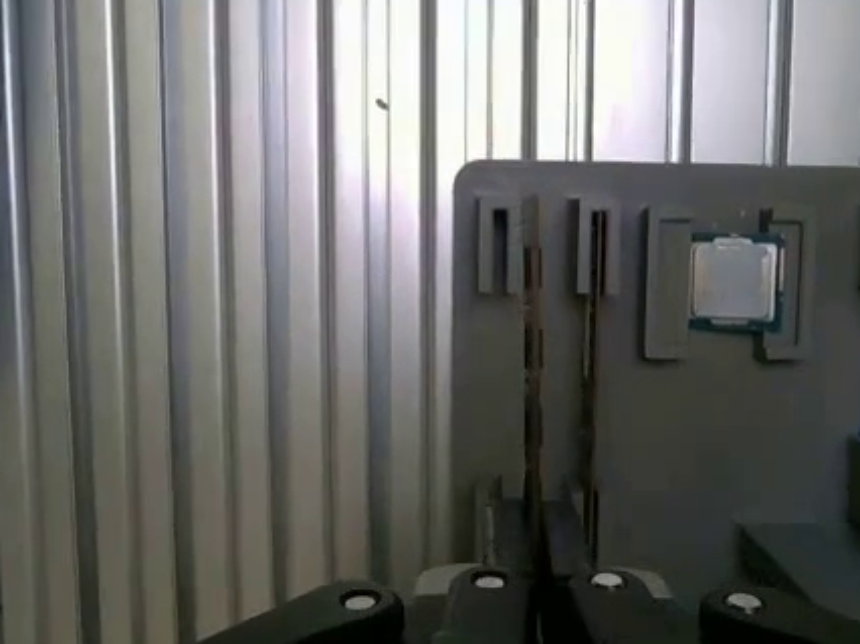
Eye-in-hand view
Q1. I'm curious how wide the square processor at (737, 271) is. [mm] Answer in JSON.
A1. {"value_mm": 34}

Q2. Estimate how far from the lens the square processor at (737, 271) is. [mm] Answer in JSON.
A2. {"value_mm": 302}

